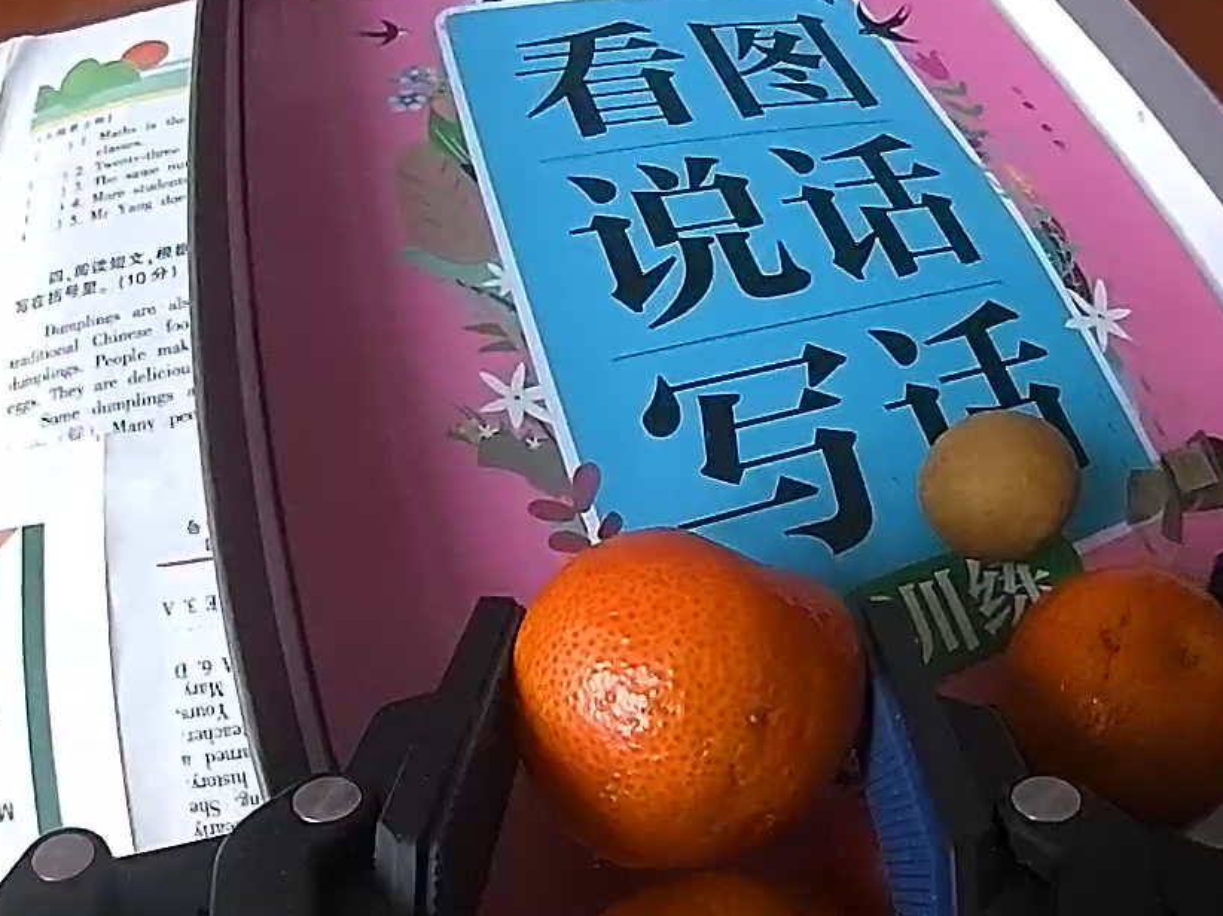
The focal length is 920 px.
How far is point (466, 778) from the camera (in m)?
0.08
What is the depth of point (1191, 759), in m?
0.11
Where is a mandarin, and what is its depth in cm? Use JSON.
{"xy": [685, 692], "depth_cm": 9.3}
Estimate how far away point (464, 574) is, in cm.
13.7
